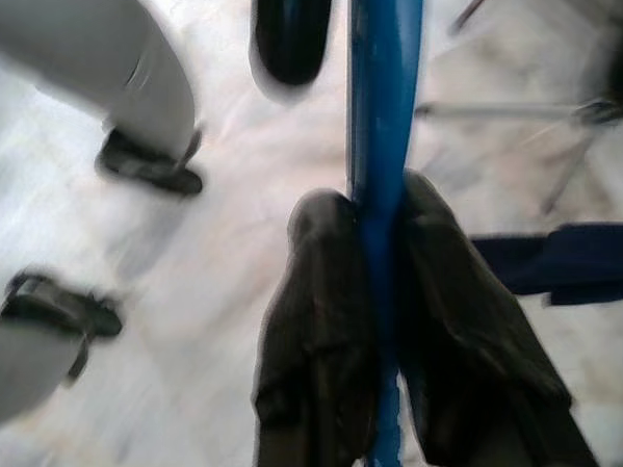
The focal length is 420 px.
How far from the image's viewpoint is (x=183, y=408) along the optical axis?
0.749m

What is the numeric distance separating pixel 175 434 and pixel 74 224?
41.5 centimetres

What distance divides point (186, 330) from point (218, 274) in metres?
0.117

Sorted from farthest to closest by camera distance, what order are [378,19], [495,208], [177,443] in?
[495,208] → [177,443] → [378,19]

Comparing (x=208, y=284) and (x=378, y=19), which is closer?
(x=378, y=19)

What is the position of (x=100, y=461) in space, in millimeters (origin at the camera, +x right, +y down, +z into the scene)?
(-353, 382, 708)

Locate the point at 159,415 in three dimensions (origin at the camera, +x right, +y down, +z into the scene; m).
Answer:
(-0.266, 0.319, 0.739)

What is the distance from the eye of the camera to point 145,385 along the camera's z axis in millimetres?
741

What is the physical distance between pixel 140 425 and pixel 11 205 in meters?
0.449

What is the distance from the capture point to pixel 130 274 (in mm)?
764

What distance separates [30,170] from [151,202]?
216mm

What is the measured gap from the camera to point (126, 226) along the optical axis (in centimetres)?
77.8

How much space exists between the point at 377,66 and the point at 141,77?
0.277m

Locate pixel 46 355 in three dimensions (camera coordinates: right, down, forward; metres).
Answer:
(-0.233, 0.107, 0.370)

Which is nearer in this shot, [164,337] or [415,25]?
[415,25]

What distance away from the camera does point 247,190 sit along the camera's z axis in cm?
85.0

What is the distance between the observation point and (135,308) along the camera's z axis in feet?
2.483

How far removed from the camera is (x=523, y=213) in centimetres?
98.0

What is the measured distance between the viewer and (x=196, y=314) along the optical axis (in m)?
0.780

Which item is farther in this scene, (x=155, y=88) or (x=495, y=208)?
(x=495, y=208)

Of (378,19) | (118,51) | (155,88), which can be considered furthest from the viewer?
(155,88)

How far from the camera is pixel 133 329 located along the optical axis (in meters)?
0.750

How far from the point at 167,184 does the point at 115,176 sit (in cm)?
12.6
